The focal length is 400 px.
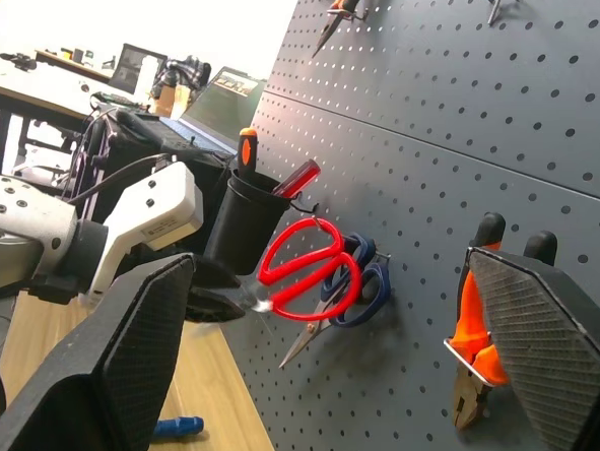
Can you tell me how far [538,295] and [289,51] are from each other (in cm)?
63.9

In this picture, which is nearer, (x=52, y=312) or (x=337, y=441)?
(x=337, y=441)

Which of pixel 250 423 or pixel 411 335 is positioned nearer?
pixel 411 335

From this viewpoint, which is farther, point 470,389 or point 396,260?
point 396,260

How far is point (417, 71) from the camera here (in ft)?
1.23

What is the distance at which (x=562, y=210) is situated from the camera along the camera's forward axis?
242mm

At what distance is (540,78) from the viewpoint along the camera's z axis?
0.27m

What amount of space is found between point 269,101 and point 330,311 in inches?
16.92

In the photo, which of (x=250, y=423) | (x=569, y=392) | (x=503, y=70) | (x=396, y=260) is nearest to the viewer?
(x=569, y=392)

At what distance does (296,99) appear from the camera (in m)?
0.58

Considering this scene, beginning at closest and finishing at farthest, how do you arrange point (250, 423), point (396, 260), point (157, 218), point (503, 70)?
point (157, 218), point (503, 70), point (396, 260), point (250, 423)

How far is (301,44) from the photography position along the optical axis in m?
0.61

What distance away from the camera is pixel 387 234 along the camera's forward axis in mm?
362

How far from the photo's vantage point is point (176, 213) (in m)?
0.24

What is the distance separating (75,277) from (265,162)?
41.9cm

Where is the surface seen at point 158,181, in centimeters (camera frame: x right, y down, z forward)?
(-9.1, -2.8, 25.5)

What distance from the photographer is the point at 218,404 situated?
0.49m

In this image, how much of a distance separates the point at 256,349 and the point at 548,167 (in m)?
0.41

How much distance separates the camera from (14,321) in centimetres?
47.7

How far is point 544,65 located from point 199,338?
0.54 metres

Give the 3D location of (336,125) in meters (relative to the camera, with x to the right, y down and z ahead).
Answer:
(0.044, -0.119, 0.474)

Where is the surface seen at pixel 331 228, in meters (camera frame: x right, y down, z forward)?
(0.028, 0.003, 0.358)

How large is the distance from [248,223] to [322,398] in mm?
203
